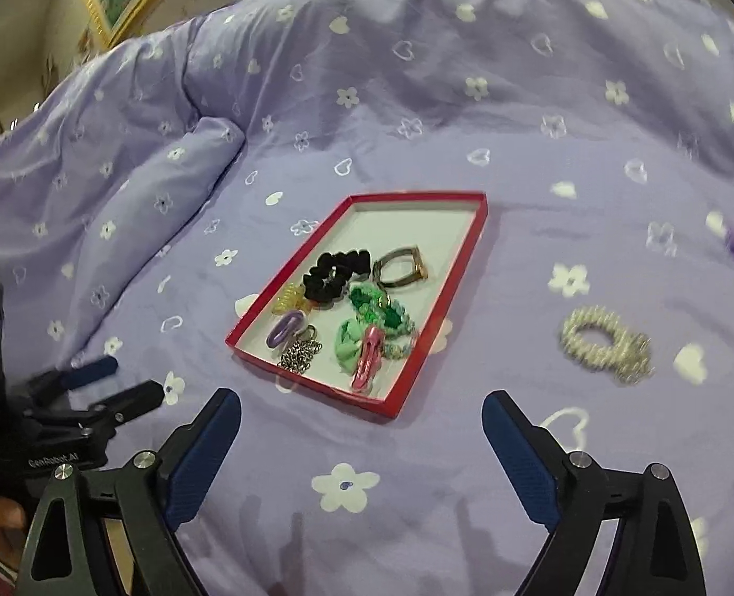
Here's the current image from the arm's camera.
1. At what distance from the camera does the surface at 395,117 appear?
51.0 centimetres or so.
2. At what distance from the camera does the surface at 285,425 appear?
25.2 centimetres or so.
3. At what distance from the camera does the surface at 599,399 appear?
18.4 centimetres or so.
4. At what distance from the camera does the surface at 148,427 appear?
28.3 centimetres or so.
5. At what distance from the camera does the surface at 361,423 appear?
23.5 centimetres or so.
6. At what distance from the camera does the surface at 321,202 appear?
51.4 centimetres or so.
